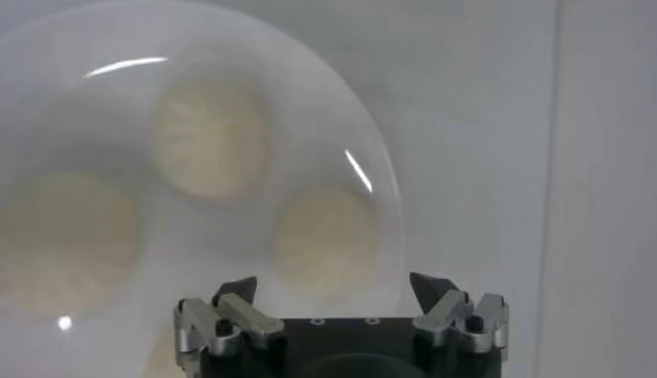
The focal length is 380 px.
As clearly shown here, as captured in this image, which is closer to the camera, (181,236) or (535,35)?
(181,236)

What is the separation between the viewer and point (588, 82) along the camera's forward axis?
0.457 metres

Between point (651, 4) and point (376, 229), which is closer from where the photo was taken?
point (376, 229)

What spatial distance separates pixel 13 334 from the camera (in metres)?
0.212

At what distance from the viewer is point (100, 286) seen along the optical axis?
9.19 inches

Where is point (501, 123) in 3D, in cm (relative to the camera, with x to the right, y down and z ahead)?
(18.0, -6.7, 39.9)

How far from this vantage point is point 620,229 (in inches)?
18.80

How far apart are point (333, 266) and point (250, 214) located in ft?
0.261

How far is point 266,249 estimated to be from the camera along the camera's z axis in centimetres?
28.3

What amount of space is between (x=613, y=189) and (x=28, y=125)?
23.15 inches

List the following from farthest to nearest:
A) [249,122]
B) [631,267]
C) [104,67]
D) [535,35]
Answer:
[631,267] > [535,35] > [249,122] > [104,67]

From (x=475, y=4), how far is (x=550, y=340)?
368 mm

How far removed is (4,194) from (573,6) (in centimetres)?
57.2

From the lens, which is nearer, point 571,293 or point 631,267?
point 571,293

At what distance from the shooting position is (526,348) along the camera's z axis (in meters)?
0.409

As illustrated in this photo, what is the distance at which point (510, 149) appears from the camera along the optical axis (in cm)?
40.3

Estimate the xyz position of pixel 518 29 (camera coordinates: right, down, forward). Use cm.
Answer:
(20.4, -17.2, 41.4)

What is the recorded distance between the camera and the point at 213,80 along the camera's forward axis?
26.6cm

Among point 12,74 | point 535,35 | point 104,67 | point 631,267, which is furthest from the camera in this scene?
point 631,267

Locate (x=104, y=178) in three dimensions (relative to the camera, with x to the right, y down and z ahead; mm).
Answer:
(-143, -7, 237)

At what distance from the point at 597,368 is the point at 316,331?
1.508 ft

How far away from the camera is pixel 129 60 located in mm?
241

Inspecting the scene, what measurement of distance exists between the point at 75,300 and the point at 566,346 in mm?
480
